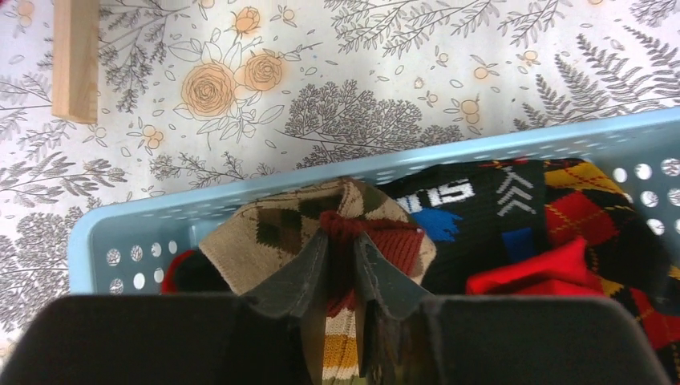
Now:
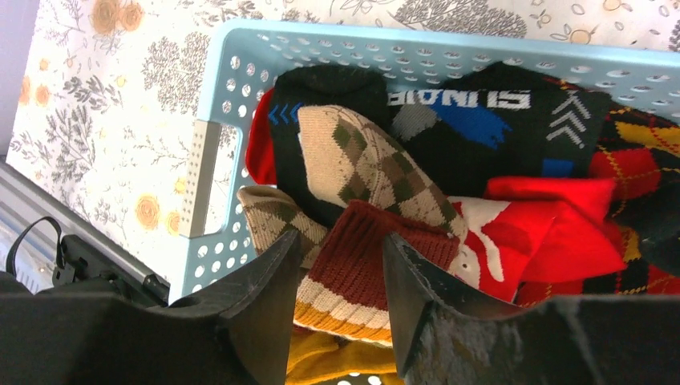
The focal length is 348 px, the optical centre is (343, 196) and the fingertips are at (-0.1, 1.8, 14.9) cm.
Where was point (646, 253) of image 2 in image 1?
[662, 310]
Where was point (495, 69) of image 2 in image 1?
[430, 170]
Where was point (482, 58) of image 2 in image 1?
[418, 166]
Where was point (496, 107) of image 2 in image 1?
[442, 204]
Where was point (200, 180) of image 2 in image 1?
out of view
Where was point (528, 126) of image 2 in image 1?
[476, 210]
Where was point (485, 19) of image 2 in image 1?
[378, 112]
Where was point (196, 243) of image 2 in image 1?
out of view
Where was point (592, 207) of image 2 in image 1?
[576, 269]
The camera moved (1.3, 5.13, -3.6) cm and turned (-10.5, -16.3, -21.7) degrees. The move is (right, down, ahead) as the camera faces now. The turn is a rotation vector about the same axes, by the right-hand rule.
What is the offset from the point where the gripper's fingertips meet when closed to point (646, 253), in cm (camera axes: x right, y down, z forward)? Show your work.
Match in image 1: (662, 310)
Lens distortion: small
With the camera's turn undone = (662, 310) rotated by (10.5, 16.3, 21.7) degrees = (783, 428)
Disparity in y = 428 - 253 = 175 px
Pixels from centre = 428 - 196 = 232 px
Depth = (focal length * move down - pixels from centre * move ahead) / disparity = (348 * 5.13 - 232 * (-3.6)) / 175 = (1785.24 - (-835.2)) / 175 = 2620.44 / 175 = 15.0 cm
Right of the camera ~ 13.3 cm
Down from the camera ~ 2.5 cm
From the fingertips = (right, down, depth) - fingertips = (13.3, 2.5, 15.0) - (-0.1, 1.8, 14.9) = (13.4, 0.7, 0.1) cm
Between the fingers? no
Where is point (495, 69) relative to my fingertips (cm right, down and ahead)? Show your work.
Match in image 1: (430, 170)
Lens distortion: small
With the camera's turn undone = (430, 170) rotated by (10.5, 16.3, 21.7) degrees = (565, 158)
Disparity in y = 158 - 69 = 89 px
Pixels from centre = 158 - 196 = -38 px
Depth = (focal length * move down - pixels from centre * move ahead) / disparity = (348 * 5.13 - (-38) * (-3.6)) / 89 = (1785.24 - 136.8) / 89 = 1648.44 / 89 = 18.5 cm
Right of the camera = (x - centre x) * depth / focal length = (495 - 343) * 18.5 / 348 = 8.1 cm
Down from the camera = (y - centre y) * depth / focal length = (69 - 196) * 18.5 / 348 = -6.8 cm
From the fingertips = (right, down, depth) - fingertips = (8.1, -6.8, 18.5) - (-0.1, 1.8, 14.9) = (8.2, -8.6, 3.6) cm
Between the fingers? no
